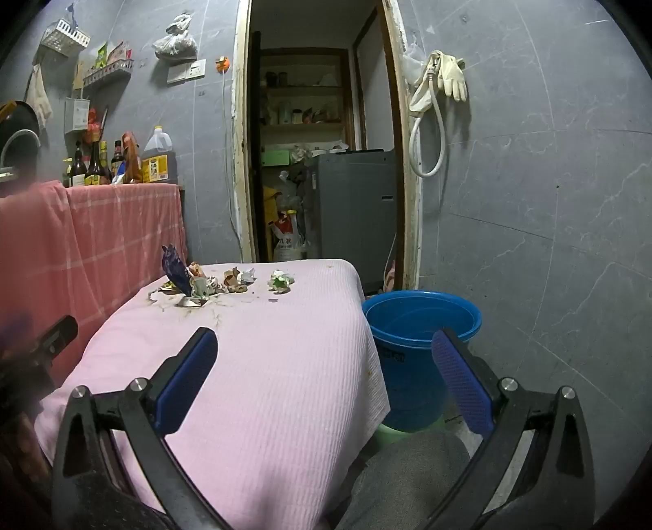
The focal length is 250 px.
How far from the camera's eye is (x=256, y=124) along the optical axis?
165.2cm

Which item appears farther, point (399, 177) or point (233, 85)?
point (399, 177)

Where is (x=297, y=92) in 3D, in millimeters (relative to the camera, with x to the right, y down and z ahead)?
(-219, -1537, 1944)

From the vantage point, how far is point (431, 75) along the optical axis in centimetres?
69.9

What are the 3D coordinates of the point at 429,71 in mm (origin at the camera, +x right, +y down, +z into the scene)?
(416, -725, 697)

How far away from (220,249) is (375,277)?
922 mm

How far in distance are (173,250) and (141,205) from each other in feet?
1.02

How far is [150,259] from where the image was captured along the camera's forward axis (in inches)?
22.33

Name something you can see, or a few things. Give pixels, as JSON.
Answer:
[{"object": "grey-clad knee", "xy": [408, 469]}]

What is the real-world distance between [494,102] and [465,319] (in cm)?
69.0

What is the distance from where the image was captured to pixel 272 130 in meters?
1.98

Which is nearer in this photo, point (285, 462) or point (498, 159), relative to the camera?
point (285, 462)

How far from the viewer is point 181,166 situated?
32.08 inches

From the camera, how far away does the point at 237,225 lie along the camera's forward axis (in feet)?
3.04

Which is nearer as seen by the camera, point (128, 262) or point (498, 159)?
point (128, 262)

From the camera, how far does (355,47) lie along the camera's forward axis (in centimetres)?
166.9

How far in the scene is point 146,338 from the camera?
0.28 metres

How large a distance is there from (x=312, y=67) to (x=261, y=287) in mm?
2371
